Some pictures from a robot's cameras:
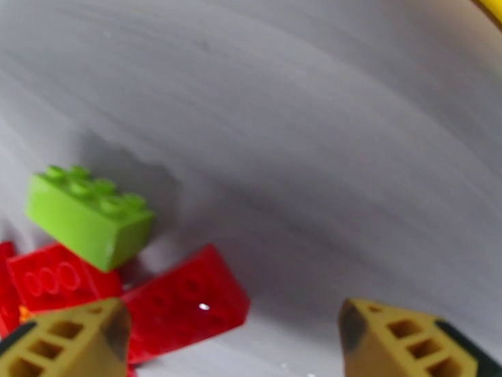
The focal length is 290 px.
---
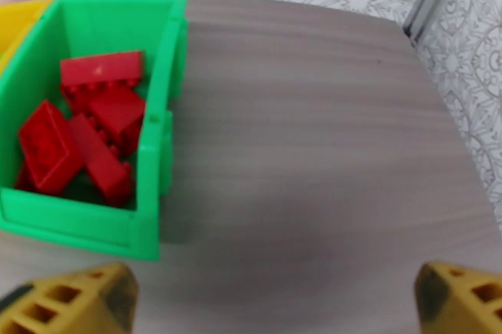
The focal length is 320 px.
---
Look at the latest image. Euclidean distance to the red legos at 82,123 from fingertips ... 17.0 cm.
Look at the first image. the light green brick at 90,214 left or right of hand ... Left.
